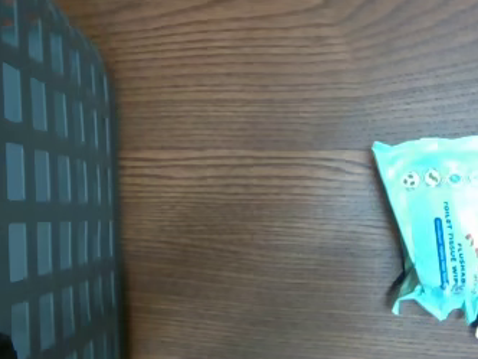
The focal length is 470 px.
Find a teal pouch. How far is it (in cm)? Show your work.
Position in the image: (436, 170)
Edges: (435, 139), (446, 316)
Size in pixels = √((446 − 435)² + (316 − 139)²) = 177 px
Actual size ≈ 12.1 cm
Depth = focal length × actual size ÷ size in pixels = 470 × 12.1 ÷ 177 = 32.1 cm
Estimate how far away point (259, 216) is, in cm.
36.1
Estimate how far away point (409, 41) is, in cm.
34.8
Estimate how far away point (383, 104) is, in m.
0.349
